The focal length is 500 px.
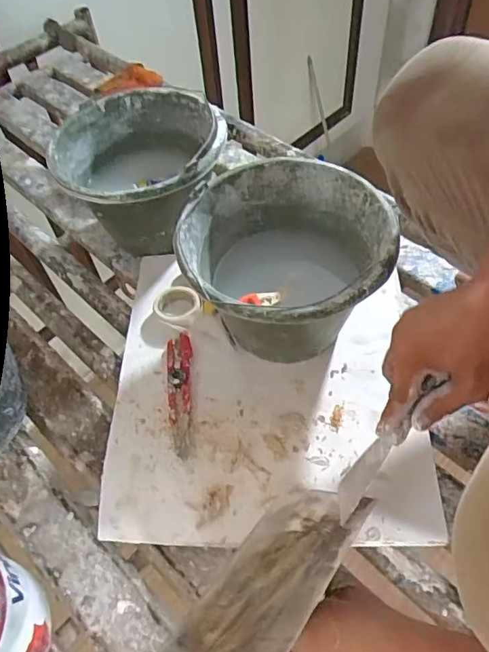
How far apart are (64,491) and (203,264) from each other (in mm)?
321

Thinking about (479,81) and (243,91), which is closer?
(479,81)

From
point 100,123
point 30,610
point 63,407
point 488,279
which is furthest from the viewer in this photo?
point 100,123

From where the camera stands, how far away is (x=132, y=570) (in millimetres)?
543

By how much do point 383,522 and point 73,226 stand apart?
0.65m

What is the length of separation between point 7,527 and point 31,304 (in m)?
0.33

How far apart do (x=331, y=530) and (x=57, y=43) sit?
4.095 ft

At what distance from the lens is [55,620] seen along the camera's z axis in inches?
21.63

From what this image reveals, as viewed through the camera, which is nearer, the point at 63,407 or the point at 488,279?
the point at 488,279

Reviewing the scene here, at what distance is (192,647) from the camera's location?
392mm

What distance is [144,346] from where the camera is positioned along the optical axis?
68.1cm

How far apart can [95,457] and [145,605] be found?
0.609 feet

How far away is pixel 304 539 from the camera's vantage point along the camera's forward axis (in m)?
0.45

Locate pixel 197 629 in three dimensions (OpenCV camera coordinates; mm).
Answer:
(-39, 247, 405)

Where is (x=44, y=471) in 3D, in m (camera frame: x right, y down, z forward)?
(-0.245, 0.178, 0.611)

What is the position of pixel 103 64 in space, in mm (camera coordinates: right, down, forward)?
(-315, -582, 1117)

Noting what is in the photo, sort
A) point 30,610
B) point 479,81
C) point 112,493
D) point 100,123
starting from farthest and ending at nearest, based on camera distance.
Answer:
point 100,123, point 112,493, point 30,610, point 479,81

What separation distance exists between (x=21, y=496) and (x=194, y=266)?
342mm

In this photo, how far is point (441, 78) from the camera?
1.310 feet

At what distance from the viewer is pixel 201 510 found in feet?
1.78

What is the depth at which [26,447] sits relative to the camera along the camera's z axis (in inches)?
24.74

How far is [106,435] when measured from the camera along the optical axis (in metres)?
0.64

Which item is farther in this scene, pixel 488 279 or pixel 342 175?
pixel 342 175
